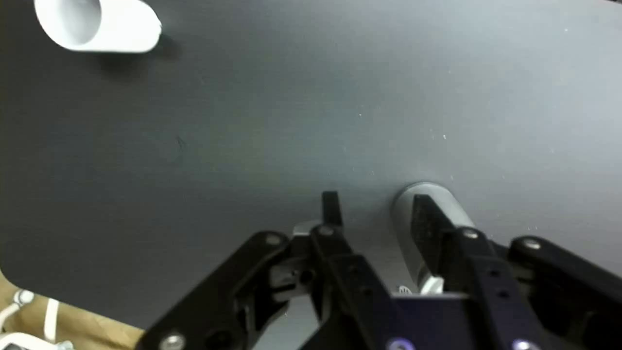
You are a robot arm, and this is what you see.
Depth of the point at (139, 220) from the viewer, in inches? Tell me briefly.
The depth of the point at (139, 220) is 24.2in.
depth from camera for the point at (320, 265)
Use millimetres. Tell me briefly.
Relative to the camera, the point at (320, 265) sits at a depth of 110mm.
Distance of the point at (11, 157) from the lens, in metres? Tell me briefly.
The point at (11, 157) lies at roughly 0.614m from the camera.
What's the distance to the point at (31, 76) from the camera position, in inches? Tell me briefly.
Along the camera's viewing axis, the point at (31, 76) is 22.4in out.
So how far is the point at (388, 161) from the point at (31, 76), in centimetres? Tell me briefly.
The Euclidean distance from the point at (388, 161) to the point at (31, 76) measures 57.9cm.
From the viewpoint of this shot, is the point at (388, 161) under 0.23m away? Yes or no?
no
